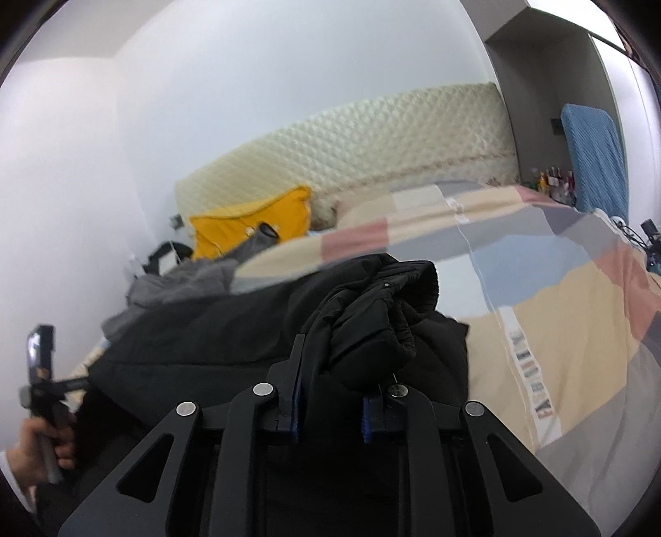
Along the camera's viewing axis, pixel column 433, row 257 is 49.5cm out.
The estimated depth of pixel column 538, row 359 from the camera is 21.7cm.
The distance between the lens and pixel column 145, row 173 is 130.6cm.
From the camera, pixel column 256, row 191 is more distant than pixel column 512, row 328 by 84.4cm.
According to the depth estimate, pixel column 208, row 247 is 110.3cm from the camera.
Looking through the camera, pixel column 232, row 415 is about 6.2cm away.
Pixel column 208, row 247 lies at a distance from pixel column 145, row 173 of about 91.4cm.
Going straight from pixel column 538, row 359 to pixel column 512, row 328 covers 7.0cm.
